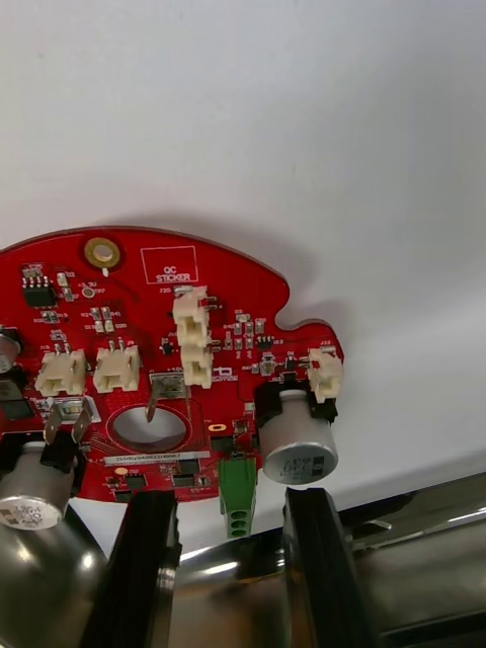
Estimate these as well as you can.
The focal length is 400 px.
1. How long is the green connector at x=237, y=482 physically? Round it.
2 centimeters
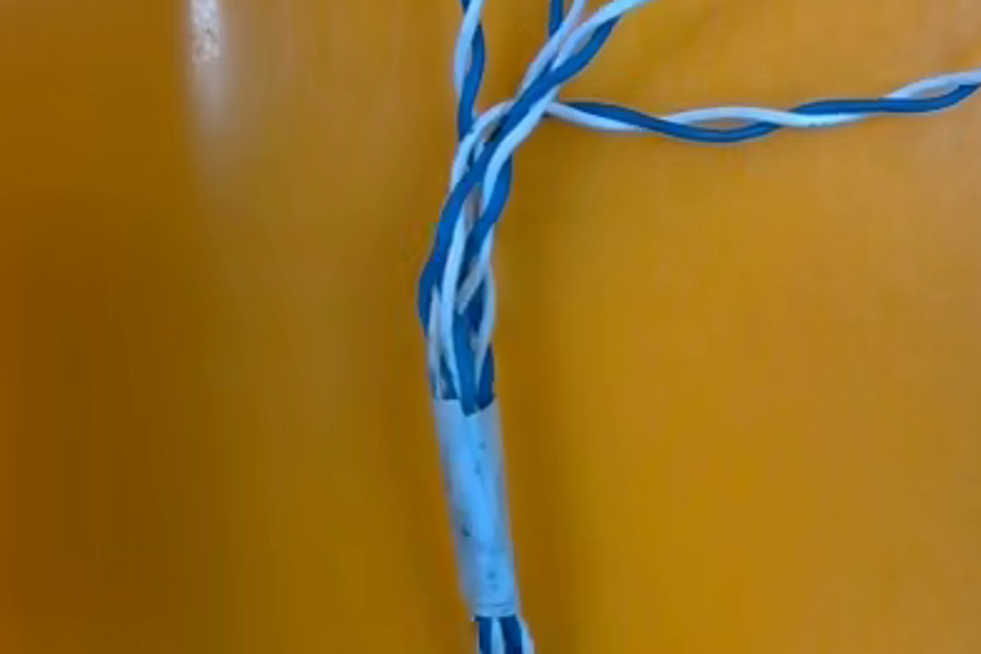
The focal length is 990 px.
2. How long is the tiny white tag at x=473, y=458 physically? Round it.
2 centimeters
